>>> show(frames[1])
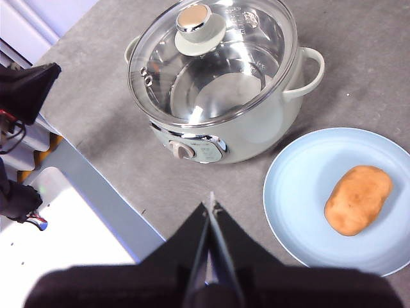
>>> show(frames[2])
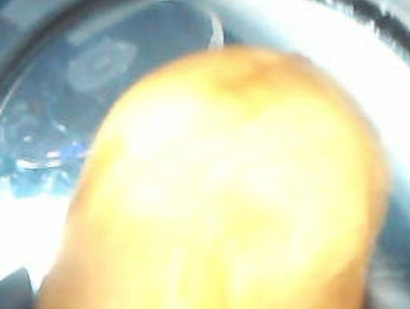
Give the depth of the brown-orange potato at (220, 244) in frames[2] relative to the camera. 0.097m.
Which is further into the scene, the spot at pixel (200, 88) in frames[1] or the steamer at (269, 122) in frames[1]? The spot at pixel (200, 88) in frames[1].
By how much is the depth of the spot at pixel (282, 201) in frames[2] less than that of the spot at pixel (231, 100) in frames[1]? 0.388m.
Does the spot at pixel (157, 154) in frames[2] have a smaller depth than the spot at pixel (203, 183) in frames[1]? Yes.
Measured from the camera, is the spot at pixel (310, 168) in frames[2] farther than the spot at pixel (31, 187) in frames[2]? No.
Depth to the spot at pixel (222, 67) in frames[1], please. 0.508m.
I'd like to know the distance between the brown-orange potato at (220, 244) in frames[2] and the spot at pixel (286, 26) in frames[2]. 0.096m.
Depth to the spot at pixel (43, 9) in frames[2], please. 0.171m.
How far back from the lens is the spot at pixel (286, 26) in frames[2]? 0.177m.
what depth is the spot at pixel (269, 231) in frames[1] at 0.405m.
